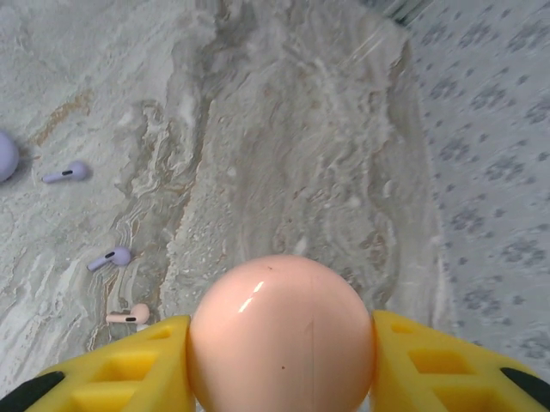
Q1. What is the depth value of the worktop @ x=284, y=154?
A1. Maybe 404 mm.

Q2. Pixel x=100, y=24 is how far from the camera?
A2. 335 mm from the camera.

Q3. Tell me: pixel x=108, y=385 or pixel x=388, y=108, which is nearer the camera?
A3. Pixel x=108, y=385 is closer to the camera.

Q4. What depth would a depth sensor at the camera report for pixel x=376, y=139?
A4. About 498 mm from the camera.

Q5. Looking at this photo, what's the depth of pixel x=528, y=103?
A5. Estimated at 450 mm.

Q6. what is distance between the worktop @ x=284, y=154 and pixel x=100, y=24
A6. Close to 233 mm.

